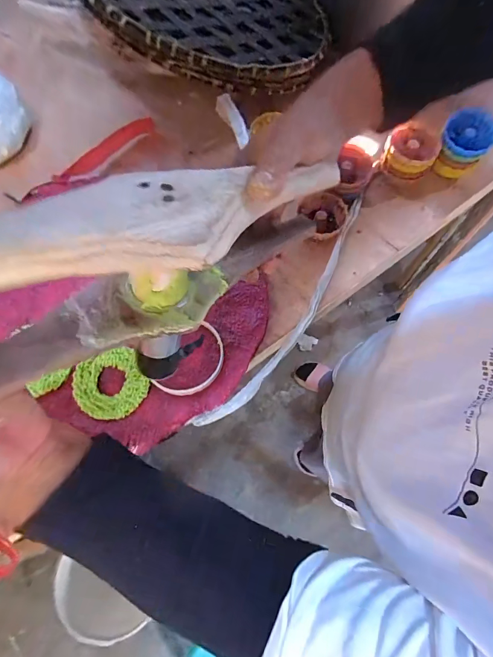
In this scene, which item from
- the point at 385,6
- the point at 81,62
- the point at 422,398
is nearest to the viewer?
the point at 422,398

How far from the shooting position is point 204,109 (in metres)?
0.509

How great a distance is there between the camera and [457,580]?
180 mm

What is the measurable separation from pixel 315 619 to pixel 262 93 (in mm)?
544

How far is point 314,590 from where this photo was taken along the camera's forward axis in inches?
8.61

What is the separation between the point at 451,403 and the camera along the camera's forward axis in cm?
24.4

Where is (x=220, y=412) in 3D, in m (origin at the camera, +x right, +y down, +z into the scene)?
(-0.025, 0.090, 0.356)

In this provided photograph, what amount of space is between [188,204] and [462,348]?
8.37 inches

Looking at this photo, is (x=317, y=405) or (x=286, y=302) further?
(x=317, y=405)

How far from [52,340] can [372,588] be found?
0.809 feet

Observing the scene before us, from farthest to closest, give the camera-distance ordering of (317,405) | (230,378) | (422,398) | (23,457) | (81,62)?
(317,405) > (81,62) > (230,378) > (422,398) > (23,457)

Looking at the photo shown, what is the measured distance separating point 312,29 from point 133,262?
529mm

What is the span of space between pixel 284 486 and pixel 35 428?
3.803ft

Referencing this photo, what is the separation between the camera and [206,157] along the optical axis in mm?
503

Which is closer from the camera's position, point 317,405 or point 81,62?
point 81,62

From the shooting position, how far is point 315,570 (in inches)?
9.11

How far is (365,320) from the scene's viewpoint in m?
1.279

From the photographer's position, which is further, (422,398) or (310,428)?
(310,428)

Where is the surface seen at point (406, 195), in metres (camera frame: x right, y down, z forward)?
(0.213, -0.172, 0.462)

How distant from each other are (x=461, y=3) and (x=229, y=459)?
46.76 inches

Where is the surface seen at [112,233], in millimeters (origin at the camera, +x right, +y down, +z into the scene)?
(-57, -40, 157)

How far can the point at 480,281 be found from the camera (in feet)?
0.797

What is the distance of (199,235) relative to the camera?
175mm
